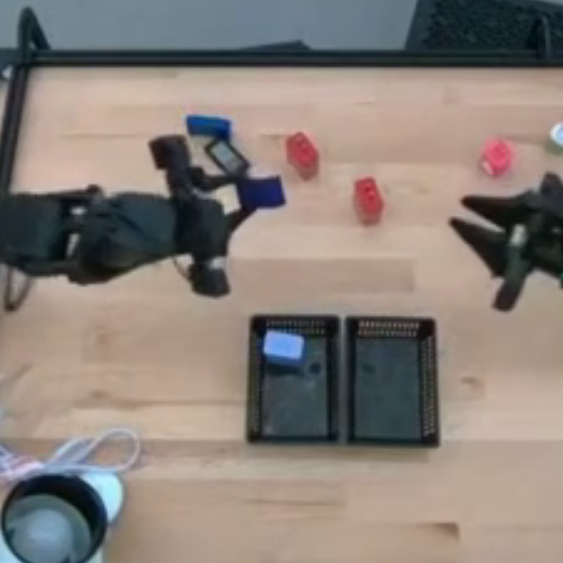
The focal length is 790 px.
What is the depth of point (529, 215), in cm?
87.8
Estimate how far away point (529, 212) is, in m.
0.881
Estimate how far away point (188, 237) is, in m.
0.803
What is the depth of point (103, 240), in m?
0.733
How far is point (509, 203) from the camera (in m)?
0.875
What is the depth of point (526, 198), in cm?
88.0
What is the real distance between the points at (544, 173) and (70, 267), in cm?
52.3
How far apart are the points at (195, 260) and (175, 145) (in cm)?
13.4
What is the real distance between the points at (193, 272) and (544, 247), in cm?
37.6
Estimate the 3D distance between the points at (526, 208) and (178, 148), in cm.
38.6
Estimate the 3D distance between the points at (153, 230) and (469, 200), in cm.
36.2
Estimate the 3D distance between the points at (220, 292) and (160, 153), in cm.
16.4
